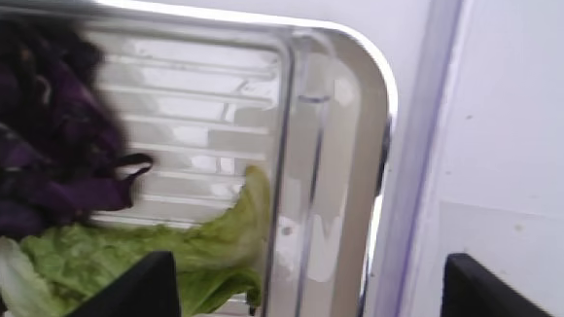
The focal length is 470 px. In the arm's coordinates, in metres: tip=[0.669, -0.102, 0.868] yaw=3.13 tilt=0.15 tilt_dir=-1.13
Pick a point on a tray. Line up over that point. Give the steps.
Tray: at (216, 92)
Spot straight below the gripper: (322, 184)
Error right in the image ≈ -0.044 m
Error up in the image ≈ 0.038 m
Image right, in the arm's axes = (cos(yaw), sin(yaw)) = (cos(3.13), sin(3.13)) = (-1.000, 0.012)
Image up, in the arm's axes = (-sin(yaw), cos(yaw)) = (-0.012, -1.000)
Move = error right · image right + error up · image up = -0.044 · (-1.000, 0.012) + 0.038 · (-0.012, -1.000) = (0.044, -0.039) m
Goal = tip + move = (0.669, -0.102) + (0.044, -0.039) = (0.713, -0.141) m
Length of the move = √(0.044² + (-0.039)²) = 0.059 m
Lined up already (within 0.02 m)? 0.059 ≥ 0.02, so no
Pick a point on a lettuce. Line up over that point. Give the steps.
Lettuce: at (56, 269)
Spot straight below the gripper: (322, 184)
Error right in the image ≈ -0.106 m
Error up in the image ≈ -0.030 m
Image right, in the arm's axes = (cos(yaw), sin(yaw)) = (cos(3.13), sin(3.13)) = (-1.000, 0.012)
Image up, in the arm's axes = (-sin(yaw), cos(yaw)) = (-0.012, -1.000)
Move = error right · image right + error up · image up = -0.106 · (-1.000, 0.012) + (-0.030) · (-0.012, -1.000) = (0.106, 0.029) m
Goal = tip + move = (0.669, -0.102) + (0.106, 0.029) = (0.775, -0.073) m
Length of the move = √(0.106² + 0.029²) = 0.110 m
Lined up already (within 0.02 m)? 0.110 ≥ 0.02, so no
